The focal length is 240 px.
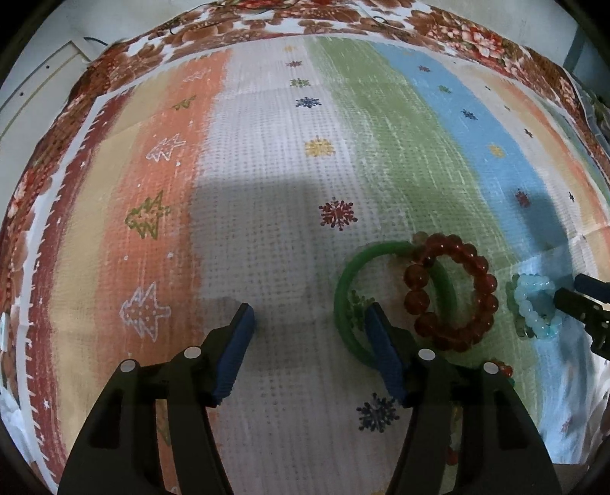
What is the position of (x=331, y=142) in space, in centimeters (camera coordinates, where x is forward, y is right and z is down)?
(16.5, 1.7, -8.3)

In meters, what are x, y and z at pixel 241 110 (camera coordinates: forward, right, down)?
(0.184, -0.063, -0.131)

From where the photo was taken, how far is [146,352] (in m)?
0.11

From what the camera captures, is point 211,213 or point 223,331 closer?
point 223,331

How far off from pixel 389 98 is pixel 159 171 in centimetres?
23.0

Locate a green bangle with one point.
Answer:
(345, 289)

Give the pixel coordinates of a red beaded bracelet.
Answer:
(413, 302)

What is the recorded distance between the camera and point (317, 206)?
143mm

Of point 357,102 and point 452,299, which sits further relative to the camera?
point 357,102

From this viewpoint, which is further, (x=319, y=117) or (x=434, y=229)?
(x=319, y=117)

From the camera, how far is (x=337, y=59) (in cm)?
23.2

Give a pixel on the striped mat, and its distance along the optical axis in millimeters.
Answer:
(266, 171), 154 millimeters

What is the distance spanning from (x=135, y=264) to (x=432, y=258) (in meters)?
0.19

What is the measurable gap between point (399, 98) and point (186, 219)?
23.5cm

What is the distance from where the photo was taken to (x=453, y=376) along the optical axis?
0.06m

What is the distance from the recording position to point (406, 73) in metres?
0.23

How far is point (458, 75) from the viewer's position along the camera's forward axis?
245 millimetres

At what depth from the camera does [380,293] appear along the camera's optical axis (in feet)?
0.40

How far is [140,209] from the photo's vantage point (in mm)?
145

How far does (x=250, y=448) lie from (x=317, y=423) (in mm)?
40

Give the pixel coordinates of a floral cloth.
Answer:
[343,18]
